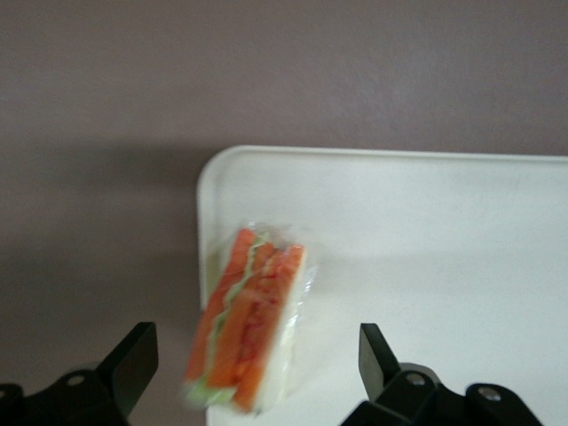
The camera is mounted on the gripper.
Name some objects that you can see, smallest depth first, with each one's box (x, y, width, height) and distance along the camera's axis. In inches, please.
plastic wrapped sandwich: [184, 228, 124, 185], 6.9 in
white tray: [199, 146, 369, 280], 10.6 in

